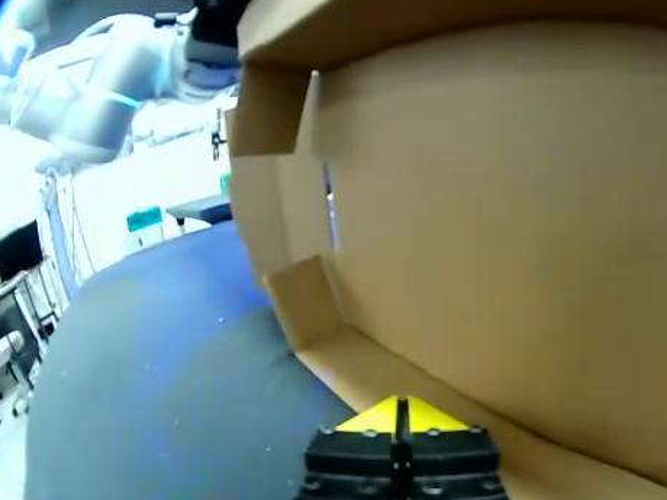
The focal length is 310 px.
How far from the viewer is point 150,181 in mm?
2333

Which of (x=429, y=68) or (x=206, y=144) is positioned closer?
(x=429, y=68)

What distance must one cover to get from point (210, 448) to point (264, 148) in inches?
5.27

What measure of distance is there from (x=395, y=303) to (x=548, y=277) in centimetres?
7.1

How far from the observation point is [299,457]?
93 mm

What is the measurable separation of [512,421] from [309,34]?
0.532ft

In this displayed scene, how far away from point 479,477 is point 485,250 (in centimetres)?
6.7

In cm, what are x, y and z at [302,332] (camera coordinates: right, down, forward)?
(-1.8, 4.4, 16.0)

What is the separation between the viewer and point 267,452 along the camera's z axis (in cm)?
9.6

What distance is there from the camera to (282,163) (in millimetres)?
181

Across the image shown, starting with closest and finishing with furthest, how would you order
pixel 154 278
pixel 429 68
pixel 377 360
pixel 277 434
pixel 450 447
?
pixel 450 447 → pixel 429 68 → pixel 277 434 → pixel 377 360 → pixel 154 278

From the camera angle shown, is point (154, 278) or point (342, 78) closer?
point (342, 78)

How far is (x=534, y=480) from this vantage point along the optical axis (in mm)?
59

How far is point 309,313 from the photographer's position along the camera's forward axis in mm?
163

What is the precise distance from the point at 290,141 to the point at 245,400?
0.125 m

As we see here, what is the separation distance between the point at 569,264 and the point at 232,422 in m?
0.139

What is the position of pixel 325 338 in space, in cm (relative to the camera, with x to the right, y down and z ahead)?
(-0.5, 4.9, 16.6)

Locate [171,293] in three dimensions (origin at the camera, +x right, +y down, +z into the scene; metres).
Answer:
(-0.167, 0.038, 0.276)

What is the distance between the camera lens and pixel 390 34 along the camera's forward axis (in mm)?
86

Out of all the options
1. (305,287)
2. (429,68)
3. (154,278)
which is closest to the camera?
(429,68)

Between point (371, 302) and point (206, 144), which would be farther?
point (206, 144)

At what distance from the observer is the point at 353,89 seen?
0.116 meters

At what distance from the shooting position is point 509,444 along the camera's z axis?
79 mm
